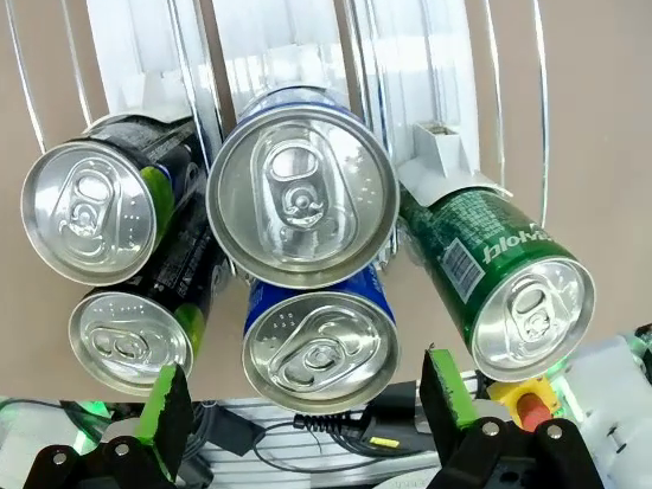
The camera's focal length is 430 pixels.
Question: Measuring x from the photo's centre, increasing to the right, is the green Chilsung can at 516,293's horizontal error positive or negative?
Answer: positive

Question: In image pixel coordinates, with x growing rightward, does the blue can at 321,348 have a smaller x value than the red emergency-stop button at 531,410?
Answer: yes

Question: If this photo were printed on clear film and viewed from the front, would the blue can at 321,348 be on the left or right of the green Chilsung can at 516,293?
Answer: left

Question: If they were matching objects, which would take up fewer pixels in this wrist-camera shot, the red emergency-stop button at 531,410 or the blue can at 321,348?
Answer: the red emergency-stop button

